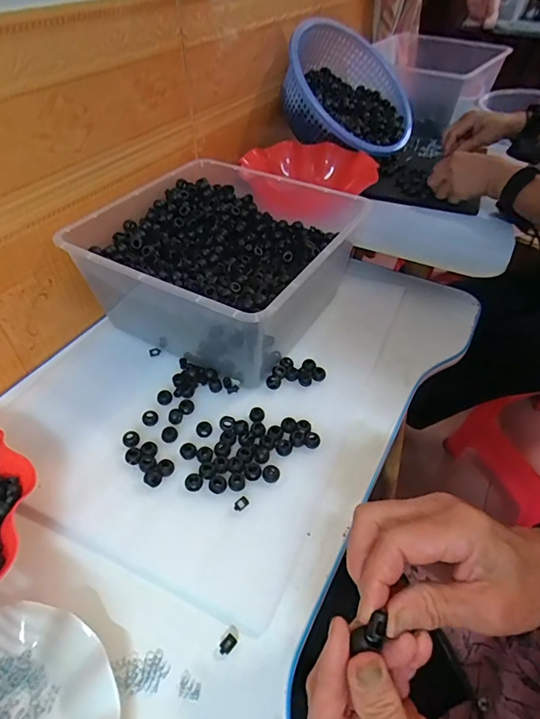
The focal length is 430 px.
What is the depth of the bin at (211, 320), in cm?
60.1
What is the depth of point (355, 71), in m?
0.778
